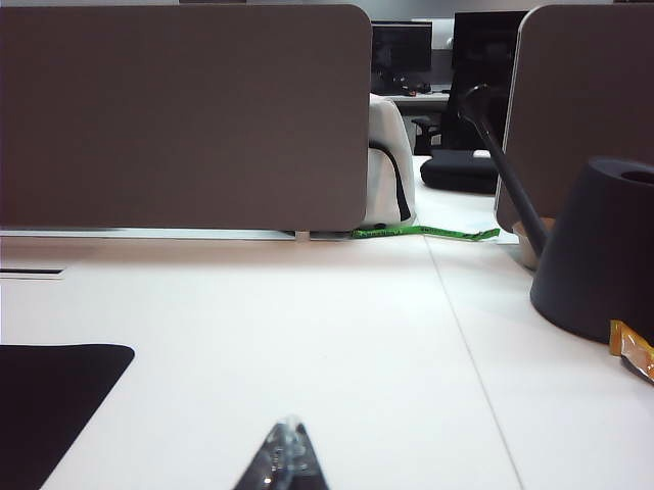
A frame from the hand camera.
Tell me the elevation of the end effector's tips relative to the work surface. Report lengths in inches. 8.2
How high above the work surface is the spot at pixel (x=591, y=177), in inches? 6.4
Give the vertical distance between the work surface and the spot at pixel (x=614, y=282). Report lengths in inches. 2.7
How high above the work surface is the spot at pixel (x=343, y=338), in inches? 0.0
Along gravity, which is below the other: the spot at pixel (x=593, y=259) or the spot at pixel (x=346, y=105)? spot at pixel (x=593, y=259)
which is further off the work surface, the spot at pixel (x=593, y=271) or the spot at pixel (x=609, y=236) spot at pixel (x=609, y=236)
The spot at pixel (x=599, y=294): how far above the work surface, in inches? 2.0
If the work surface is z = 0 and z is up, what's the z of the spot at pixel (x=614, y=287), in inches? 2.5
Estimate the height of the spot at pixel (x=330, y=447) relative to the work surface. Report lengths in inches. 0.0
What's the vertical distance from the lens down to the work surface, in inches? 10.9
